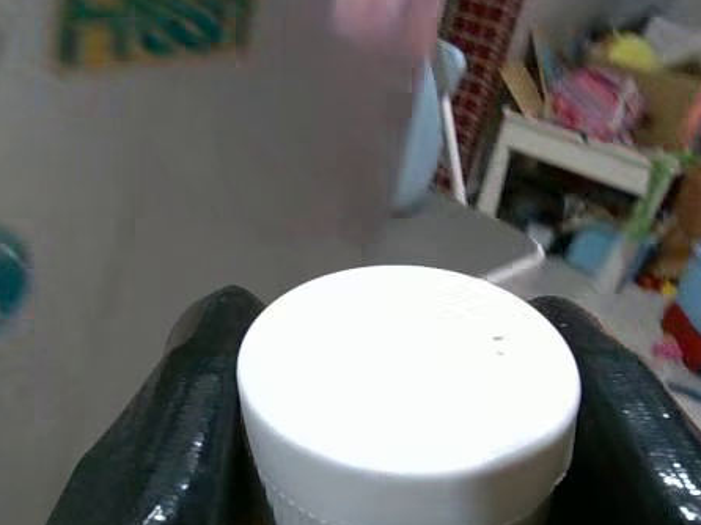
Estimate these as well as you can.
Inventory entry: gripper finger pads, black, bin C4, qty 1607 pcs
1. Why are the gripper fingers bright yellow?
They aren't, they're black.
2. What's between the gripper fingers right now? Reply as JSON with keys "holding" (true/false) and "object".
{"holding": true, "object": "white round-topped object"}
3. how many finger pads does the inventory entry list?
The entry lists 1607 pcs of finger pads.
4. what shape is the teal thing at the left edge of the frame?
rounded, partly cut off
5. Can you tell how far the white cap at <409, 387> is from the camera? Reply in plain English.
From the look of it, the white cap at <409, 387> is 6.2 centimetres from the camera.
